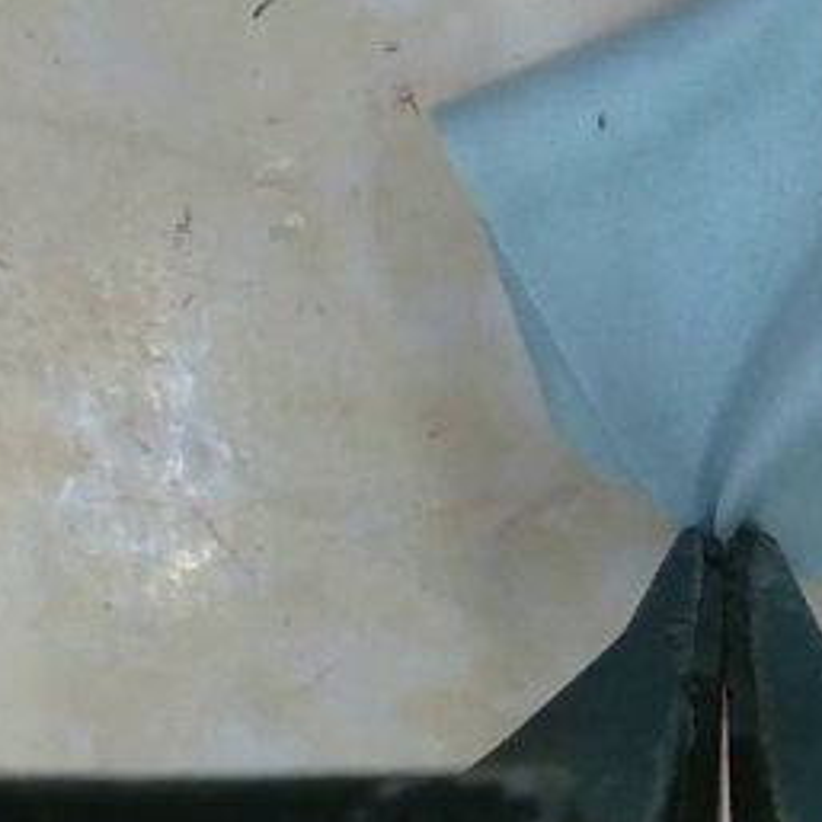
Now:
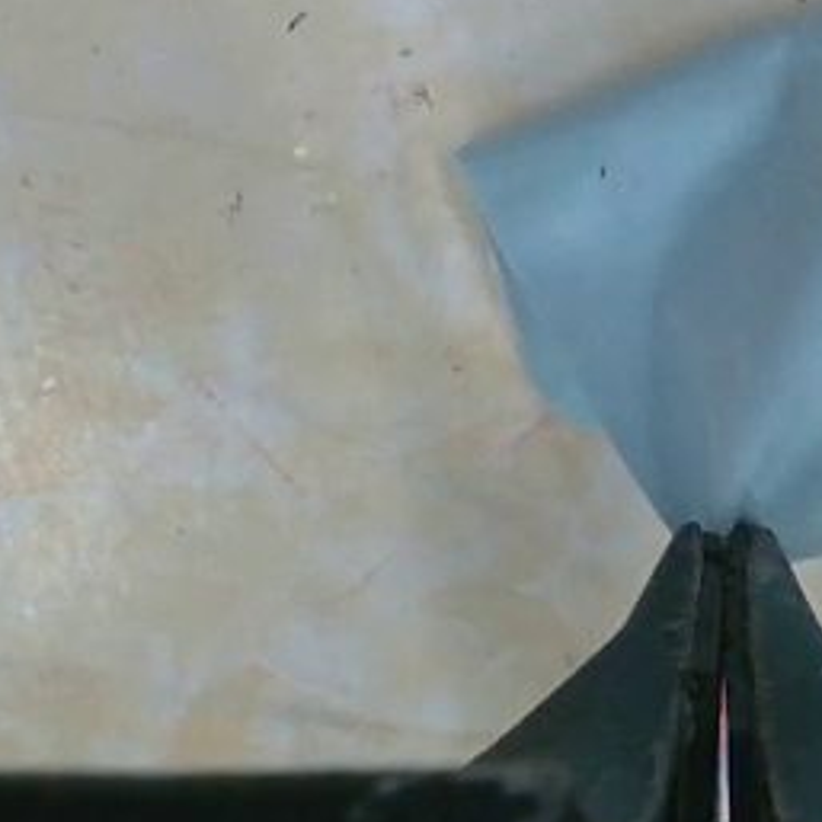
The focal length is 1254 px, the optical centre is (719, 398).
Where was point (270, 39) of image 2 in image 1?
[231, 28]
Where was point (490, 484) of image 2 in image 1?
[469, 575]
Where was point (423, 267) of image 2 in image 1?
[400, 309]
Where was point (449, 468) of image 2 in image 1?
[420, 553]
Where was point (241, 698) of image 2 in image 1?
hidden
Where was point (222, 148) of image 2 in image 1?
[170, 156]
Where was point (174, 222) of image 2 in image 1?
[112, 241]
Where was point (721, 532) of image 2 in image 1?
on the gripper
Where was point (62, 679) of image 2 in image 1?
out of view
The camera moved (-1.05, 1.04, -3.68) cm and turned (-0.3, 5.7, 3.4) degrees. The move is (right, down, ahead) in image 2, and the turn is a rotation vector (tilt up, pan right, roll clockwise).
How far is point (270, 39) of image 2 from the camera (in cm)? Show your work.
Match in image 1: (231, 28)
Lens distortion: small
Corrected for the turn = (231, 28) rotated by (0.3, -5.7, -3.4) degrees = (57, 38)
Shift in x = 57 − 270 = -213 px
Pixels from centre = 57 − 719 = -662 px
Depth = (focal length × move right − pixels from centre × move ahead) ÷ shift = (1254 × (-1.05) − (-662) × (-3.68)) ÷ (-213) = (-1316.7 − 2436.16) ÷ (-213) = -3752.86 ÷ (-213) = 17.6 cm
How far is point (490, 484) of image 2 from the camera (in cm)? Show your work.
Match in image 1: (469, 575)
Lens distortion: small
Corrected for the turn = (469, 575) rotated by (0.3, -5.7, -3.4) degrees = (348, 591)
Shift in x = 348 − 490 = -142 px
Pixels from centre = 348 − 719 = -371 px
Depth = (focal length × move right − pixels from centre × move ahead) ÷ shift = (1254 × (-1.05) − (-371) × (-3.68)) ÷ (-142) = (-1316.7 − 1365.28) ÷ (-142) = -2681.98 ÷ (-142) = 18.9 cm
